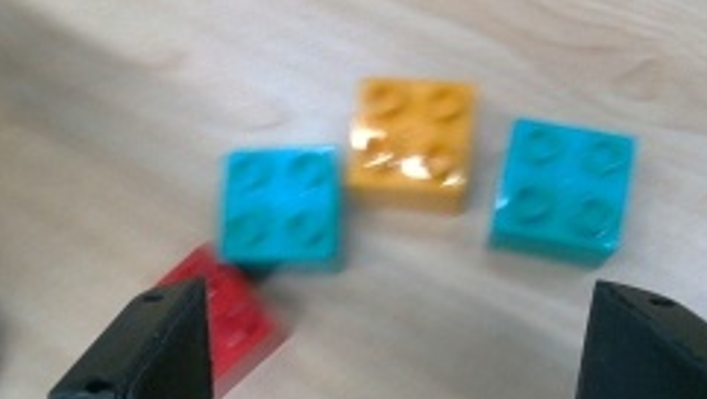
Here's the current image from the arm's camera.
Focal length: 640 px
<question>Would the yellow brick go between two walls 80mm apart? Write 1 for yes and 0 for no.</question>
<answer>1</answer>
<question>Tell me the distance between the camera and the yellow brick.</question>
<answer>170mm</answer>
